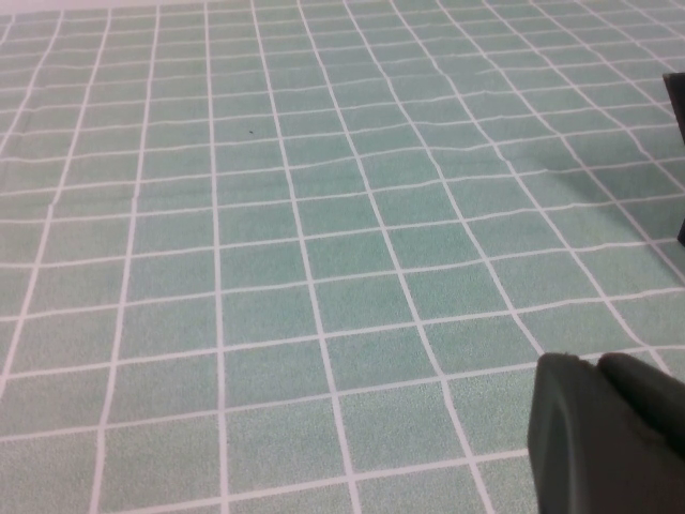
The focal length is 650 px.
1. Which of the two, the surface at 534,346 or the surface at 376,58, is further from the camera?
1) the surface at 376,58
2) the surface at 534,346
1
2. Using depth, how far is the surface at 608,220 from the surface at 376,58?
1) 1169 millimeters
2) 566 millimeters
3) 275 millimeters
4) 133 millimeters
3
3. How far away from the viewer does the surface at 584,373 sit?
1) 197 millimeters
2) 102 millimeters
2
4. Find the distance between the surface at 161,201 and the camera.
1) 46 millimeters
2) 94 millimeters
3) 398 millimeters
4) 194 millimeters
3
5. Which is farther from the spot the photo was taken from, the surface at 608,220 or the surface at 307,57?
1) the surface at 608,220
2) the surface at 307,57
2
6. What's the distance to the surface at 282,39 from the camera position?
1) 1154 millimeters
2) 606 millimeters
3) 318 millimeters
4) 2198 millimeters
2
